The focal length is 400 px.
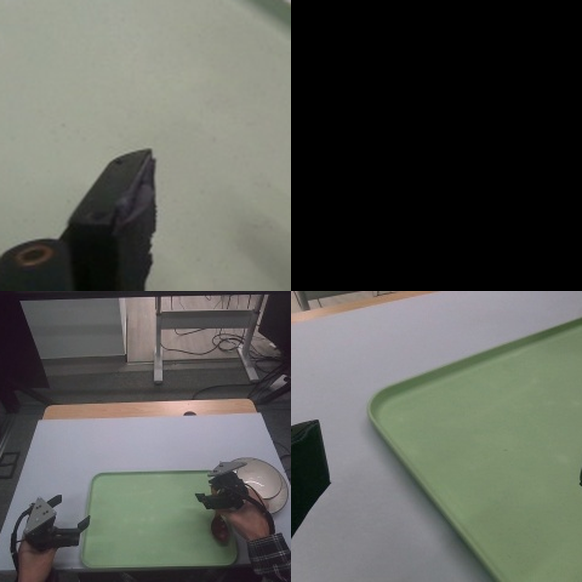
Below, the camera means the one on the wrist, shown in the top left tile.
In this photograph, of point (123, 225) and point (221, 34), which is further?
point (221, 34)

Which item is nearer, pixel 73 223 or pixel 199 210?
pixel 73 223

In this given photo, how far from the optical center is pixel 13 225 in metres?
0.157

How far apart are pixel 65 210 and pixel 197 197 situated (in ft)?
0.161

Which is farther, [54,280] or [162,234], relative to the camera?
[162,234]

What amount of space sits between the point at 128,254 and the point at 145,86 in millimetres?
109

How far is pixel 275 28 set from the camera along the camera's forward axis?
0.574 ft

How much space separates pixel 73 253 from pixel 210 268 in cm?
8.0

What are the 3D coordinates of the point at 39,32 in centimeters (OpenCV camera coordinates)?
(-4.6, -5.0, 19.2)

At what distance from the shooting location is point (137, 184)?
0.278 feet

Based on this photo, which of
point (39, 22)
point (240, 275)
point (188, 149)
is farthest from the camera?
point (39, 22)

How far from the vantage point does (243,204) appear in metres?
0.146

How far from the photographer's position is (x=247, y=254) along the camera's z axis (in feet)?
0.454

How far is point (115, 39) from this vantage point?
0.185 m

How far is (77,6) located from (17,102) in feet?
0.176

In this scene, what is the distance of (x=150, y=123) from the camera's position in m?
0.166

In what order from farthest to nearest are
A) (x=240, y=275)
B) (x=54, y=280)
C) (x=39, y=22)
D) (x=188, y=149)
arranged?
(x=39, y=22) > (x=188, y=149) > (x=240, y=275) > (x=54, y=280)

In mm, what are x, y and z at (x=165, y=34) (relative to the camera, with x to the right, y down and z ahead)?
(10, -50, 182)

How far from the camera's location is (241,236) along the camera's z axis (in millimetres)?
141

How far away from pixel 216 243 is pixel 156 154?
0.137 feet

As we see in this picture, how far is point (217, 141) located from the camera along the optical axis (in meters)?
0.158

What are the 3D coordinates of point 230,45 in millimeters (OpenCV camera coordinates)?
(38, -44, 175)
